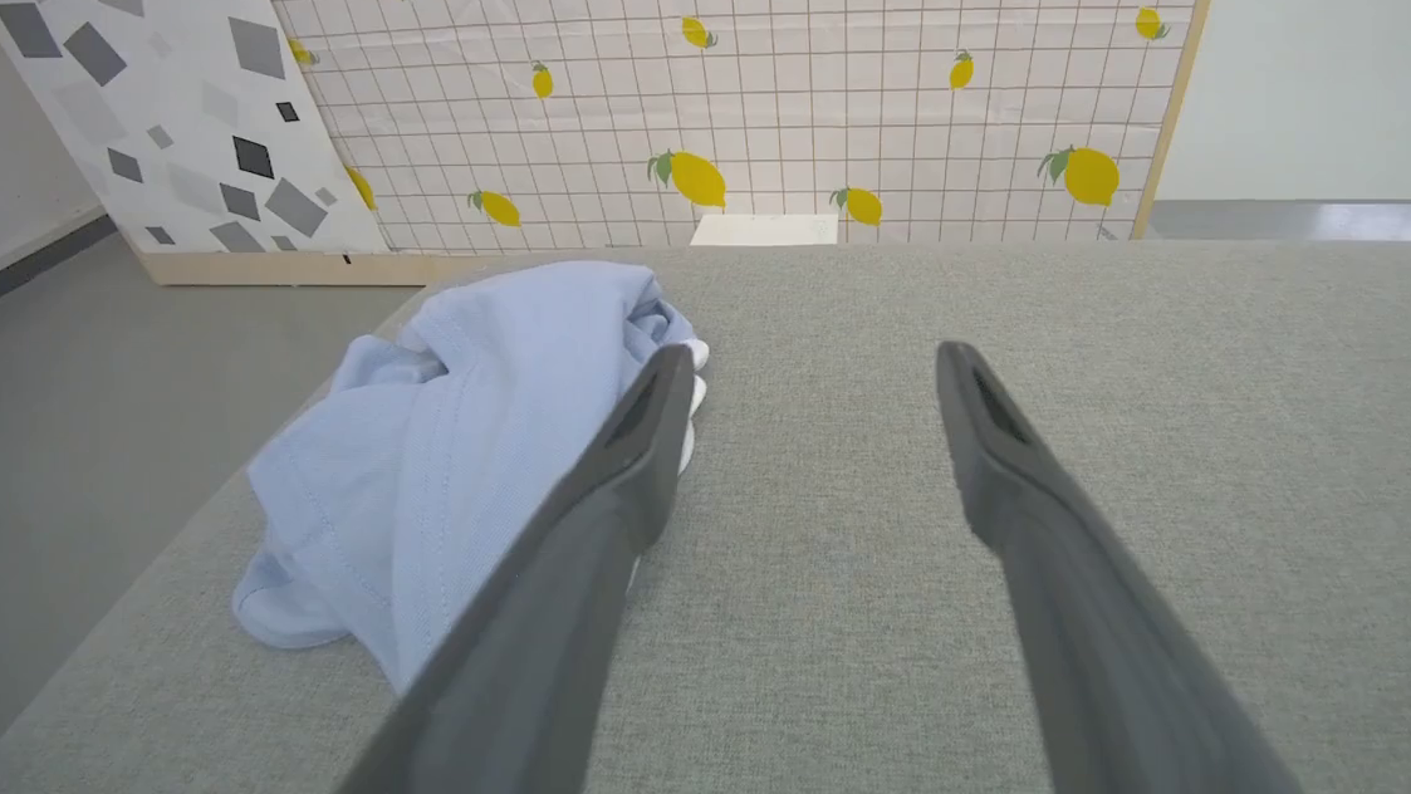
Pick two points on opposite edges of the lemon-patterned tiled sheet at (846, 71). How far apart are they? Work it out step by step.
Physical size ~ 126.0 cm
Edges: (304, 71), (1176, 71)
Size in the image = 1176 - 304 = 872 px
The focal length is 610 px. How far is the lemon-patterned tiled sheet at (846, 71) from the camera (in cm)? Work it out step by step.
Distance from the camera = focal length * physical size / size in the image = 610 * 126.0 / 872 = 88.1 cm
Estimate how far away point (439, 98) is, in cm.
91.7
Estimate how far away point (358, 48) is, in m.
0.879
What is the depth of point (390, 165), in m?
0.993
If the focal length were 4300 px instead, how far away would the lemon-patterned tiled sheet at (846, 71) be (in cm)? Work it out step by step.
Distance from the camera = focal length * physical size / size in the image = 4300 * 126.0 / 872 = 621.3 cm
